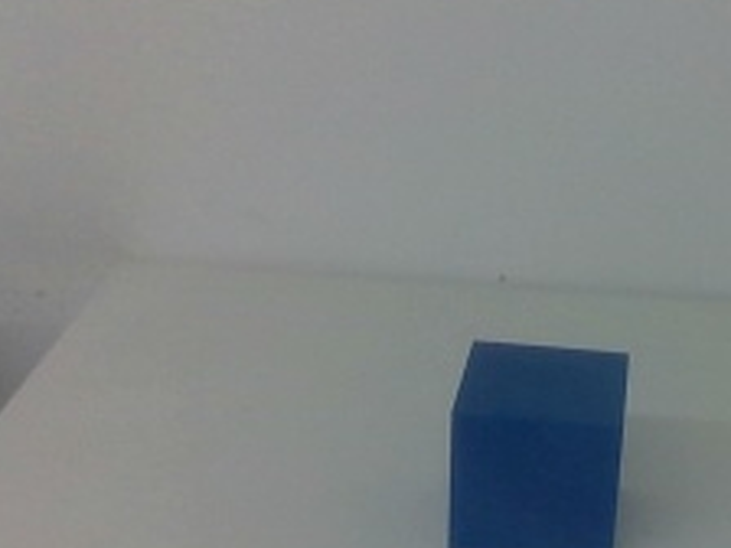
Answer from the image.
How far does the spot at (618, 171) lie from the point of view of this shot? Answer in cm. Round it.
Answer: 62 centimetres.
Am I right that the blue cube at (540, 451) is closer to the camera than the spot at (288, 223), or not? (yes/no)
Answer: Yes.
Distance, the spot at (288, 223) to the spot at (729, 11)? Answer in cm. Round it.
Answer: 21 centimetres.
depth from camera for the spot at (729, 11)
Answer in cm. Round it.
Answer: 58 centimetres.
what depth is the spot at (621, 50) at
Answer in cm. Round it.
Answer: 60 centimetres.
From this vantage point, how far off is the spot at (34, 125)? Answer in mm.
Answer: 656 millimetres.
